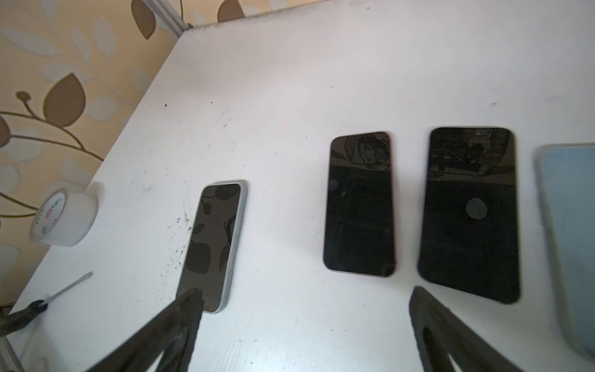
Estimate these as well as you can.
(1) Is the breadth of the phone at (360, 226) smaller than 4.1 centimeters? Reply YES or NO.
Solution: NO.
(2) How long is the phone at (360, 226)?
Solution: 14.5 centimeters.
